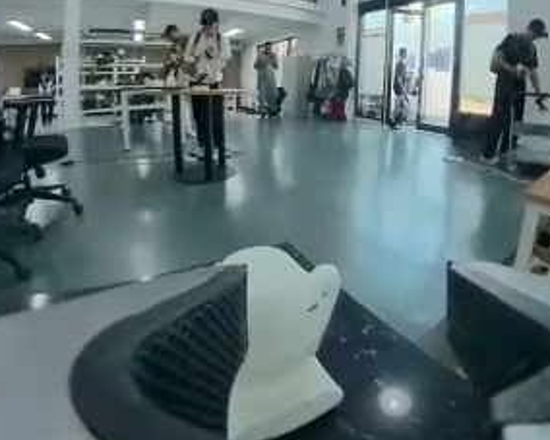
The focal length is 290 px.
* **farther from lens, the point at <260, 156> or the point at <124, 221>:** the point at <260, 156>
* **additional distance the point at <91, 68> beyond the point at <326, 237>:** 2.85 m
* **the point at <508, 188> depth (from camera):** 2.04 m
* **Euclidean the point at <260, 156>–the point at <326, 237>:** 1.85 m
